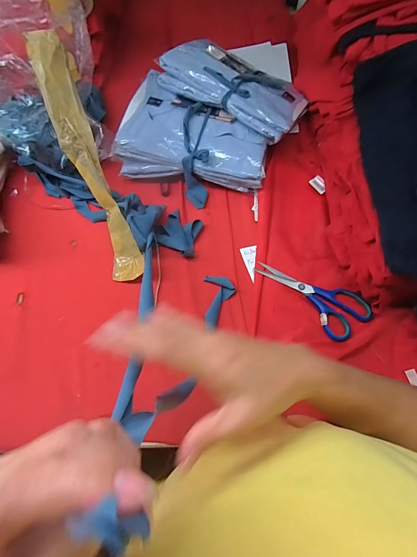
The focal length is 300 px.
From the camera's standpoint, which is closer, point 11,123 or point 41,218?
point 11,123

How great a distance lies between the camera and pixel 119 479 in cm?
10.4

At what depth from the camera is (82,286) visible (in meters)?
0.481

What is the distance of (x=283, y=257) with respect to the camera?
1.643 feet

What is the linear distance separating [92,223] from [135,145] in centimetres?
15.5

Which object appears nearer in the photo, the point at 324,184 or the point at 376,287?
the point at 376,287

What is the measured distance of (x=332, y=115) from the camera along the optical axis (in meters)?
0.541

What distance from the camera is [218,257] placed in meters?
0.504

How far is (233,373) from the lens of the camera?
0.212m

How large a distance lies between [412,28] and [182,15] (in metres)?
0.565

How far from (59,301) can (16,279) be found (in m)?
0.092

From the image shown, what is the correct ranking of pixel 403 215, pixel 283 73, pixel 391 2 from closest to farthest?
pixel 403 215 < pixel 391 2 < pixel 283 73

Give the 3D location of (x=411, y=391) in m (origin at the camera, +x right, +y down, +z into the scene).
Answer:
(0.186, 0.104, 0.273)

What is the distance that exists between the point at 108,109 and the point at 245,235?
0.403 metres

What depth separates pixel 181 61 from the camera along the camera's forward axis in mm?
525

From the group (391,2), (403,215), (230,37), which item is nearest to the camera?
(403,215)

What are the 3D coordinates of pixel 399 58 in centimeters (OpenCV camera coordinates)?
(31.1, -35.9, 48.4)

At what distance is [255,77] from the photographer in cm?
55.6

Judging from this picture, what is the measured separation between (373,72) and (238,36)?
400 millimetres

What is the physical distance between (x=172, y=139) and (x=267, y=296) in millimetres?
312

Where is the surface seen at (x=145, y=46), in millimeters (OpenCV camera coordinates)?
(-155, -568, 728)

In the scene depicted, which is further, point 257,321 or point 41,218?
point 41,218

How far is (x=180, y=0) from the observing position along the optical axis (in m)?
0.774
